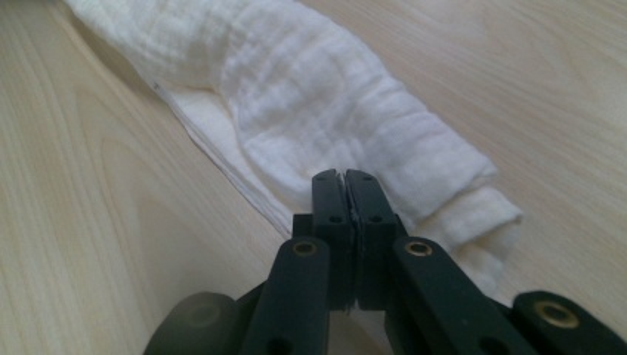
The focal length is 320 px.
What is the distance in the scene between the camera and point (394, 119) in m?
0.11

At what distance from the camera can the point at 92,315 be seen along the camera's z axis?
0.11 m

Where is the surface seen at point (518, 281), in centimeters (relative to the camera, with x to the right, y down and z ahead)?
(6.2, 3.2, 9.6)

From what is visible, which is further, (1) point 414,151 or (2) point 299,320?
(1) point 414,151

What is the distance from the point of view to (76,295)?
0.12m

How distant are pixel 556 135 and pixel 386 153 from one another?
0.07 m

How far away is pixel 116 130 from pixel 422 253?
147 millimetres

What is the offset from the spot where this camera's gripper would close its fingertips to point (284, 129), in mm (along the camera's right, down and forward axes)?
(-20, -25, 14)

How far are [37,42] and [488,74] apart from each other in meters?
0.25

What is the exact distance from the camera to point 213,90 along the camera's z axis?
154mm

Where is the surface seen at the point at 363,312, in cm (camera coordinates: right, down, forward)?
(1.4, 3.9, 9.1)

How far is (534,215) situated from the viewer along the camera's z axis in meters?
0.11

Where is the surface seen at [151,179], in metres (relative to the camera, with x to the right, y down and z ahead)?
(-0.068, 0.001, 0.135)

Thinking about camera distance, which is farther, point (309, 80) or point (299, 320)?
point (309, 80)

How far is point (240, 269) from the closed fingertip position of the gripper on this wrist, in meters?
0.04

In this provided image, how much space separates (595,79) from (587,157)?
0.131ft

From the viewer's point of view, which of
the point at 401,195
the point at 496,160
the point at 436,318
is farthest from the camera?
the point at 496,160

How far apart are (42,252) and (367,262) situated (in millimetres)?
130

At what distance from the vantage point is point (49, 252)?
125mm

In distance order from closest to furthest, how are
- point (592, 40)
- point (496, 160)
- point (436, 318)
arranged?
point (436, 318), point (496, 160), point (592, 40)

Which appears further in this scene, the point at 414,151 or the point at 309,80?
the point at 309,80

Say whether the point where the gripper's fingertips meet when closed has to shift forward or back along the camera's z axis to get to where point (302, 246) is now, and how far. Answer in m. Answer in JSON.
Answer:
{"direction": "back", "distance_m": 0.041}

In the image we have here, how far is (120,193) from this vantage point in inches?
5.26

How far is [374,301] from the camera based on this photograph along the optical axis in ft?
0.25

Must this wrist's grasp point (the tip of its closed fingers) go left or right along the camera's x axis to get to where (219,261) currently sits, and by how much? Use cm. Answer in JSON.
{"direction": "left", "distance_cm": 4.2}

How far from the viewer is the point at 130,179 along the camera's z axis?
0.446 feet

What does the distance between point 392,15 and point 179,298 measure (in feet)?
0.52
